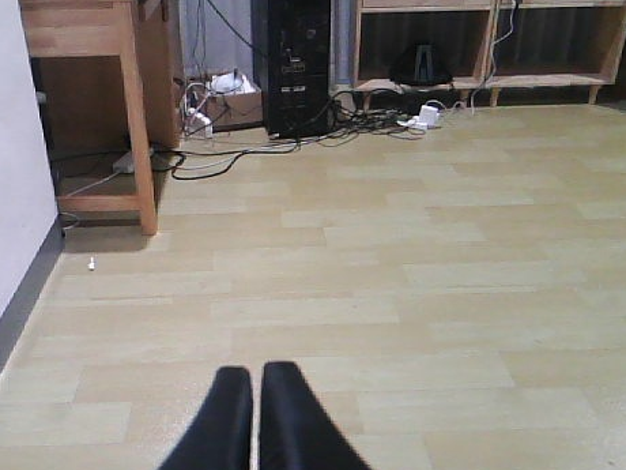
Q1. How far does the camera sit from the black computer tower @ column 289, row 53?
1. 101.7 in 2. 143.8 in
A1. 1

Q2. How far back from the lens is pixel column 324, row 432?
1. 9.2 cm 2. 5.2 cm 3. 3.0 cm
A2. 1

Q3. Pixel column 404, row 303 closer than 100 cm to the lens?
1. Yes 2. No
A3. 2

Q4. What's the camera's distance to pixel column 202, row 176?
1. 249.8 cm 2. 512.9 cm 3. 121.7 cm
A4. 1

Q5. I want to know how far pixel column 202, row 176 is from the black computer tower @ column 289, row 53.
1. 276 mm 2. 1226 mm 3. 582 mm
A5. 3

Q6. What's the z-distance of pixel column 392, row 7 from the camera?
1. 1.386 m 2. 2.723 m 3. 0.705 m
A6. 2

